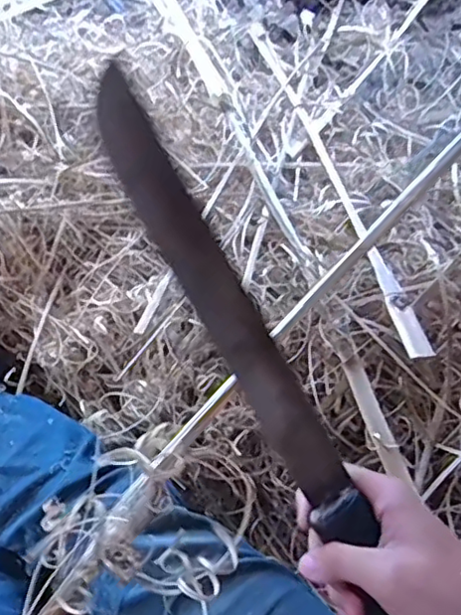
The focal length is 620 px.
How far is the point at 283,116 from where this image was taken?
1.09m

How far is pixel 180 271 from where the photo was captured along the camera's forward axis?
0.34 meters

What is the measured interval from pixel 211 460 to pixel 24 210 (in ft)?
1.33

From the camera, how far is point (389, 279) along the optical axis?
2.521ft

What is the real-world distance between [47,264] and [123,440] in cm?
25.1

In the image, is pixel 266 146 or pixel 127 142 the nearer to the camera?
pixel 127 142

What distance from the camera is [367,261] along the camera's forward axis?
77.4cm

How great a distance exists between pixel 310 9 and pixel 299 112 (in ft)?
1.65

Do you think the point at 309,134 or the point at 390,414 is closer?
the point at 390,414

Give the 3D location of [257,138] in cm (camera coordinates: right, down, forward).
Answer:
(4.1, -26.0, 101.7)

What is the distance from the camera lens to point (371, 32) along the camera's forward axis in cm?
134.9

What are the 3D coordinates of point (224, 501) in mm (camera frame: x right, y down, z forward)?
(-7, 227, 700)

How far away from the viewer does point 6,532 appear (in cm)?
55.0

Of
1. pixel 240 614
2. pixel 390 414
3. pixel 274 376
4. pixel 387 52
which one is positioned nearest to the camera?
pixel 274 376

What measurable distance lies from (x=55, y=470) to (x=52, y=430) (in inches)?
2.30

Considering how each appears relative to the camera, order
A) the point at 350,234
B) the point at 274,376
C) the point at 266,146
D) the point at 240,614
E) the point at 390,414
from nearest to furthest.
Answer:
the point at 274,376 < the point at 240,614 < the point at 390,414 < the point at 350,234 < the point at 266,146

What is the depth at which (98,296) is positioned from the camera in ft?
2.58

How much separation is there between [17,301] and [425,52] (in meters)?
1.06

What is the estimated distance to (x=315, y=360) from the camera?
2.420ft

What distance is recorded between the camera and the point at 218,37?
130.4 cm

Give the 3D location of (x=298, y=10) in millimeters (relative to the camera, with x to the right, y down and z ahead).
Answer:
(147, -651, 1489)

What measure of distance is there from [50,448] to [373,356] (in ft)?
1.30

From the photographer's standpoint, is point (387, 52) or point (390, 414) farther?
point (387, 52)
